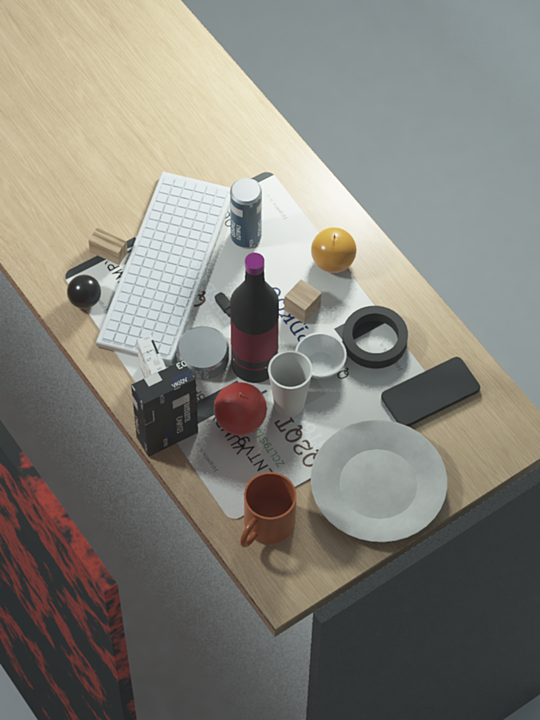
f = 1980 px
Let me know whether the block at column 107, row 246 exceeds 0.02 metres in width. Yes.
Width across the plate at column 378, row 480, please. 0.21 metres.
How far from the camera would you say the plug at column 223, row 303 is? 3.25 metres.
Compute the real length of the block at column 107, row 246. 0.07 metres.
